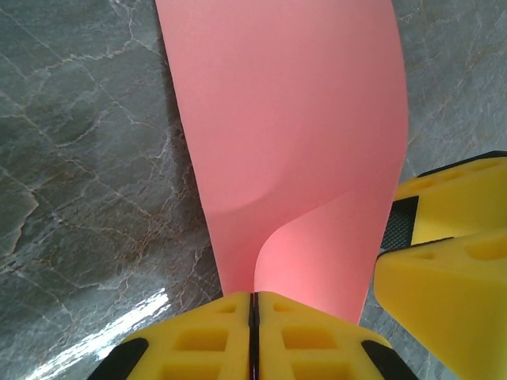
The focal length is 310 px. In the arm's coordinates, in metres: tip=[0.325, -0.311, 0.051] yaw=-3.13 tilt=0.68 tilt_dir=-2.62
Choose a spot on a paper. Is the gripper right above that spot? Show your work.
Paper: pixel (285, 119)
Spot straight below the gripper: (200, 268)
Error right in the picture ≈ 0.043 m
Error up in the picture ≈ 0.060 m
Picture right, in the arm's axes = (cos(yaw), sin(yaw)) = (cos(-3.13), sin(-3.13)) = (-1.000, -0.012)
Picture up, in the arm's axes = (-sin(yaw), cos(yaw)) = (0.012, -1.000)
Move = error right × picture right + error up × picture up = 0.043 × (-1.000, -0.012) + 0.060 × (0.012, -1.000) = (-0.042, -0.061) m
Goal = tip + move = (0.325, -0.311) + (-0.042, -0.061) = (0.283, -0.372) m
Length of the move = √((-0.042)² + (-0.061)²) = 0.074 m
Lined up (within 0.02 m)? 0.074 ≥ 0.02, so no
